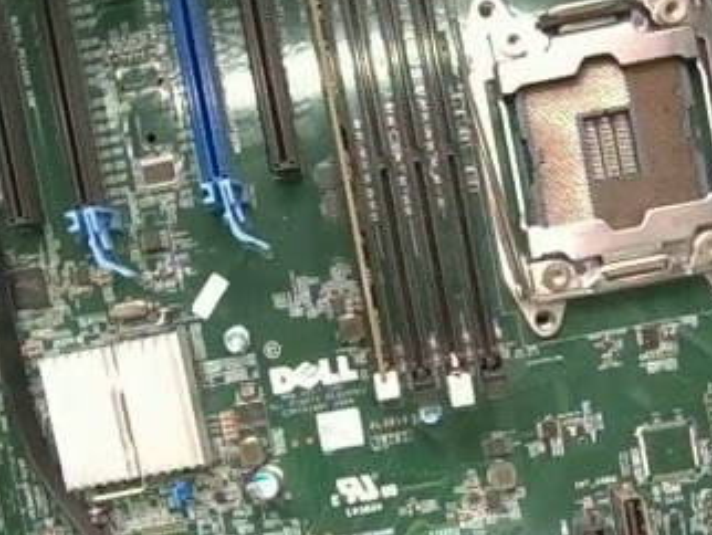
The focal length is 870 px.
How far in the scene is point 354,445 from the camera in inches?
10.37

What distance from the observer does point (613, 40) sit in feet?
0.85

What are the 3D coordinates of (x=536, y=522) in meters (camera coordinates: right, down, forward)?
(0.055, 0.078, 0.260)

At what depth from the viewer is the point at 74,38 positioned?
0.907ft

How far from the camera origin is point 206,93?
26.3 centimetres

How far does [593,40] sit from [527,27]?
20 mm

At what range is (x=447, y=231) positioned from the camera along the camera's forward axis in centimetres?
26.4

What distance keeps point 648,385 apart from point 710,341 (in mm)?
23

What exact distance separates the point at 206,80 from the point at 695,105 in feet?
0.47

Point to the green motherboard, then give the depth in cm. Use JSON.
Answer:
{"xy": [326, 250], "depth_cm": 26.8}

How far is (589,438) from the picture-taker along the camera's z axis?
0.853 feet

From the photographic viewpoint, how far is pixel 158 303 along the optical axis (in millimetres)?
271

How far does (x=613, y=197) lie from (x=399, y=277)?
6.8 centimetres

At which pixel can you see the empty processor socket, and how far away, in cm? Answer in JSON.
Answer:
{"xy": [613, 142], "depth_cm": 26.2}

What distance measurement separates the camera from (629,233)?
257 mm

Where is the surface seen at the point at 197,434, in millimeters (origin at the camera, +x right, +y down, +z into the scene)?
(-47, 50, 258)
